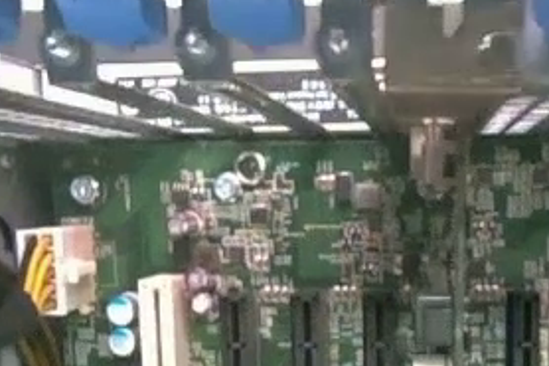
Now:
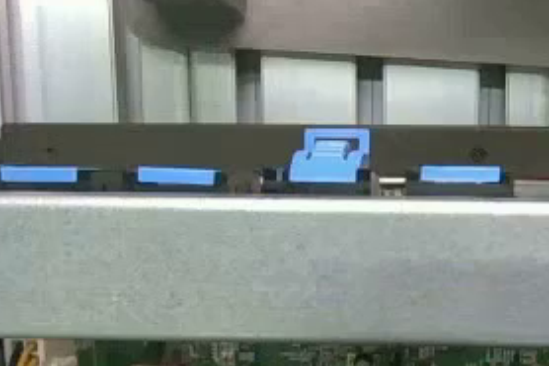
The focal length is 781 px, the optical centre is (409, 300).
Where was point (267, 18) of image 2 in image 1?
out of view
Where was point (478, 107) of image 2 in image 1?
out of view
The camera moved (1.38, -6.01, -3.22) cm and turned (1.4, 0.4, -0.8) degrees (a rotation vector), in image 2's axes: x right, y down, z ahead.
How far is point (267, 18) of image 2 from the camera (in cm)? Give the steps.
Same point in image 1: out of view, so can't triangulate
Estimated depth ≈ 25.6 cm
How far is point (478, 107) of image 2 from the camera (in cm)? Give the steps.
Same point in image 1: out of view, so can't triangulate
Estimated depth ≈ 26.0 cm
